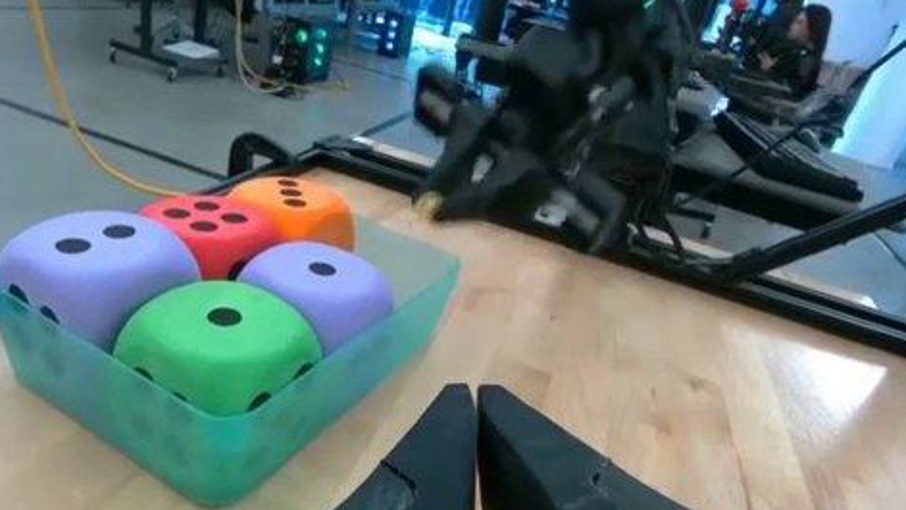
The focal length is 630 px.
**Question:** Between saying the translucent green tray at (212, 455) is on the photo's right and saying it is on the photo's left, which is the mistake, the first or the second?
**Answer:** the first

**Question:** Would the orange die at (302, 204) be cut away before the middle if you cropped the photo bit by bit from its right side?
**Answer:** no

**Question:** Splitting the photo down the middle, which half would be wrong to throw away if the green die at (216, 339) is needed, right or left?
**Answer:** left

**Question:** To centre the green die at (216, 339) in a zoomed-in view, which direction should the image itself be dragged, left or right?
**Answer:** right

